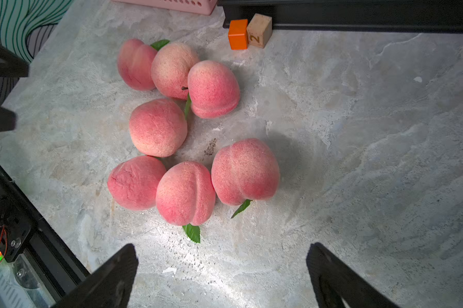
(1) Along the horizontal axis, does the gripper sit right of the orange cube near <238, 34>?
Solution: no
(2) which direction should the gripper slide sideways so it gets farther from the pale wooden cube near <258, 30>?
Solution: left
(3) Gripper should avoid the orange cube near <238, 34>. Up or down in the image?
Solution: down
